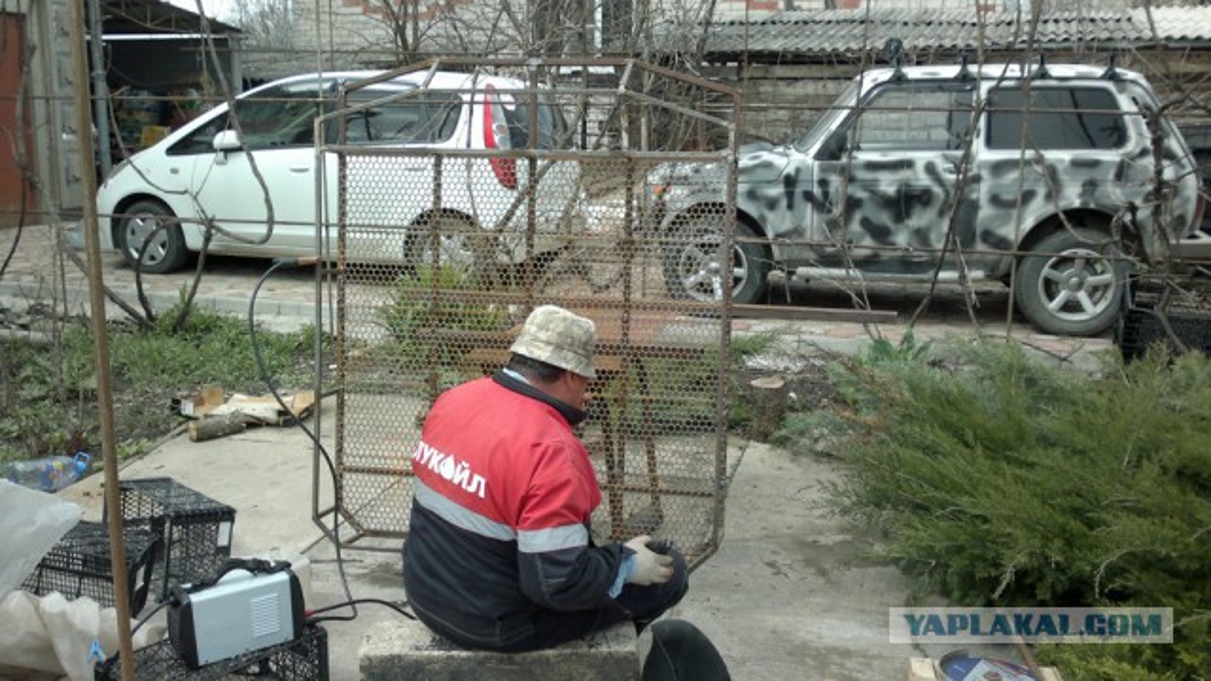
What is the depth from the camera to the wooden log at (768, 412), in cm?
612.1
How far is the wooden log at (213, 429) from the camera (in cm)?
603.5
